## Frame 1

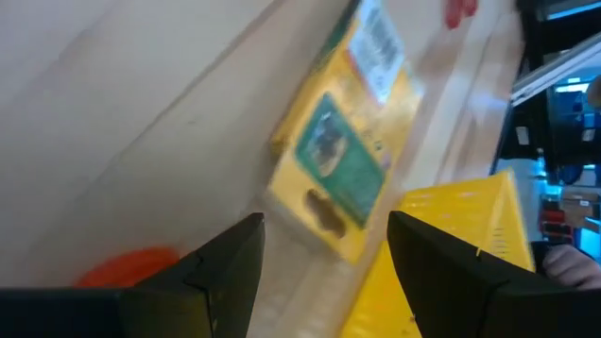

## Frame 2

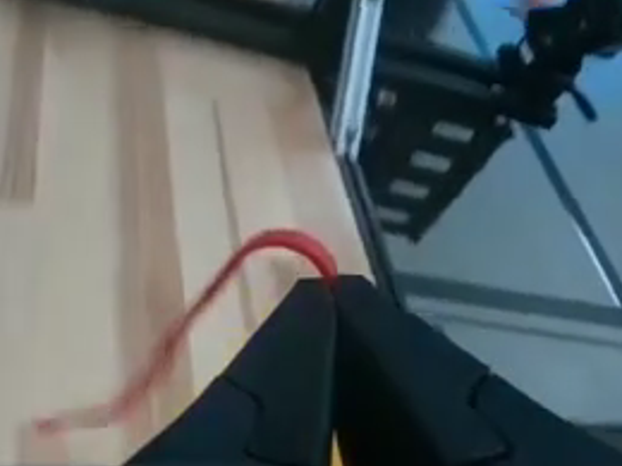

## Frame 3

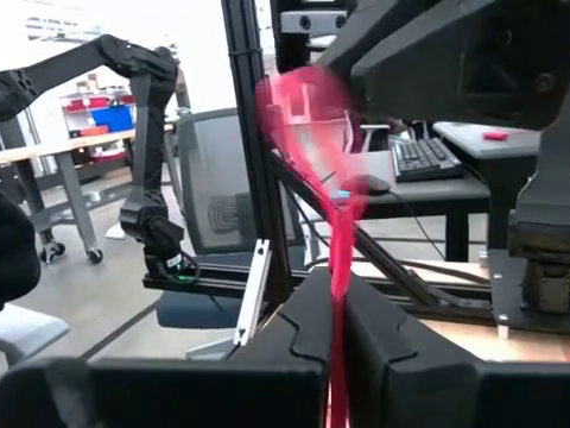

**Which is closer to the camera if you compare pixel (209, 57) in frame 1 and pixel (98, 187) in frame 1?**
Pixel (98, 187) in frame 1.

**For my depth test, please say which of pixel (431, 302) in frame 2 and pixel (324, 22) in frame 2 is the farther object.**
Pixel (431, 302) in frame 2.

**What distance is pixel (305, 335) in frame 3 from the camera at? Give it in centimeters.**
6.5 centimetres.

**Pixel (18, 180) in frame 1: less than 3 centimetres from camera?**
No.

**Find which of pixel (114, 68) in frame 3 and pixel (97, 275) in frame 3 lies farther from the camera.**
Pixel (97, 275) in frame 3.

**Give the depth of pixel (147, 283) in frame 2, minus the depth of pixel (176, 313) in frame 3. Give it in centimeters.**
-81.7 centimetres.

